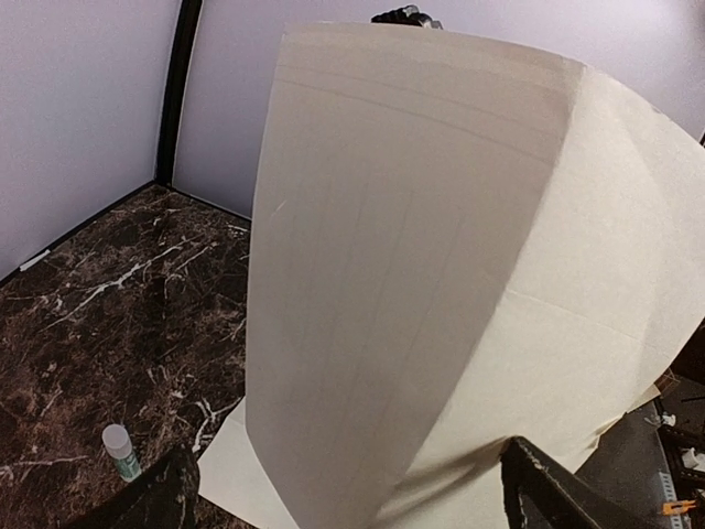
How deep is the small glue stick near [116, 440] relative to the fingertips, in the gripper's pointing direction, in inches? 4.2
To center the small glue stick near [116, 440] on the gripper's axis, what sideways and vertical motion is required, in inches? left by 7.4; down by 5.7
